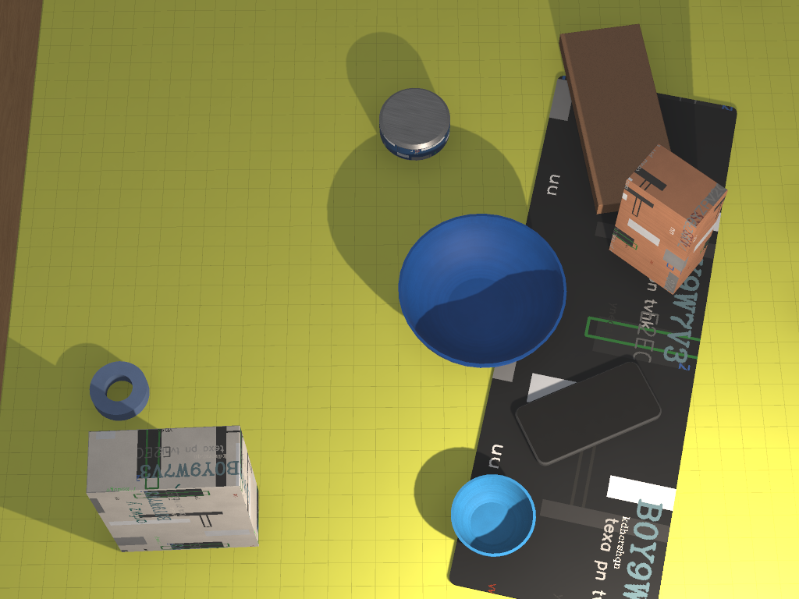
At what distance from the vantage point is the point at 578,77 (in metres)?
1.959

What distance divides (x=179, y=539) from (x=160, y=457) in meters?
0.173

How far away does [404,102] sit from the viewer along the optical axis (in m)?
1.935

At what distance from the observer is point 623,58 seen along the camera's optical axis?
1.970 m

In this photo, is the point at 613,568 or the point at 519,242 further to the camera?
the point at 519,242

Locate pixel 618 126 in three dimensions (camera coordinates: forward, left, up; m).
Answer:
(1.930, -0.261, 0.206)

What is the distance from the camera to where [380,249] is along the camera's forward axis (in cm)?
189.3

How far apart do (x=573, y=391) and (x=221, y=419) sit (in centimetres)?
39.4

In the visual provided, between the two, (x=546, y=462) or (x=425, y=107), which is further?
(x=425, y=107)

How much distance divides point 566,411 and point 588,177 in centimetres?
30.1

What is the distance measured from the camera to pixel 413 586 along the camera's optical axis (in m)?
1.727

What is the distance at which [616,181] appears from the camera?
1900 millimetres

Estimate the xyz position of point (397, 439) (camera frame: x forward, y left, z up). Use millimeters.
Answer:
(1796, 2, -156)

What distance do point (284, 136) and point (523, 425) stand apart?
18.36 inches

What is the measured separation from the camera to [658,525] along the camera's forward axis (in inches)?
68.89

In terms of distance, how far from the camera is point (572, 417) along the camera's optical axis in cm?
179.3
